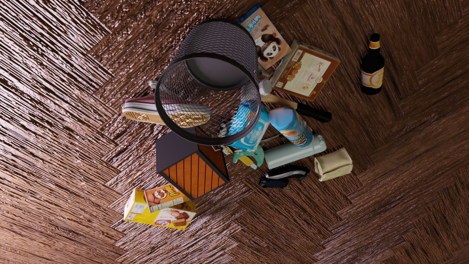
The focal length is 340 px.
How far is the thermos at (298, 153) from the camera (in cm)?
112.7
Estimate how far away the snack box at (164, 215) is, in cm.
120.2
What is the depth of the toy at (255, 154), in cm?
109.8
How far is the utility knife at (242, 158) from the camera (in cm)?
113.2
